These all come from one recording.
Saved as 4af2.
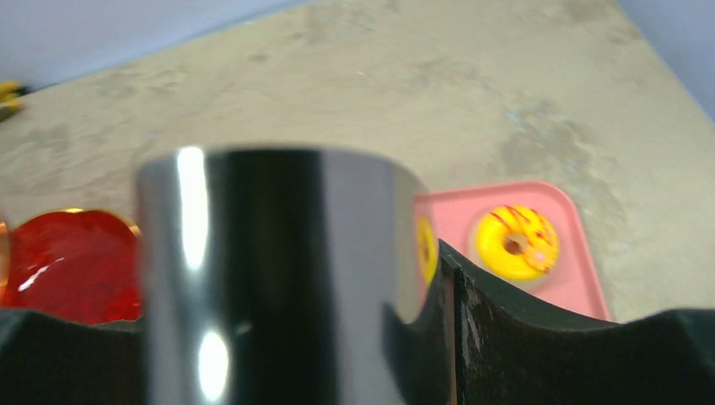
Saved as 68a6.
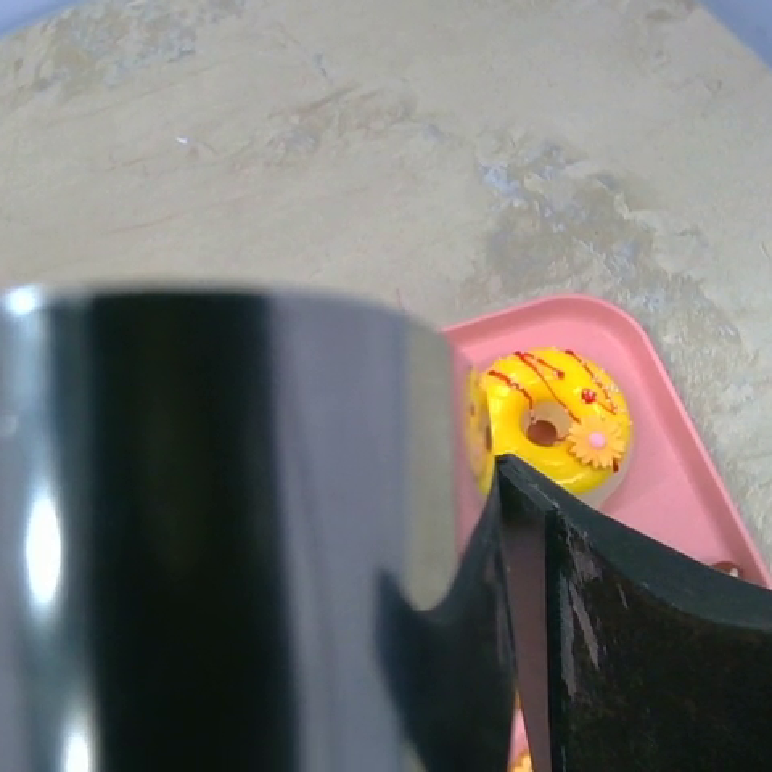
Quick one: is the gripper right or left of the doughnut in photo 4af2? left
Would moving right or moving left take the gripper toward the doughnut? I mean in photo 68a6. right
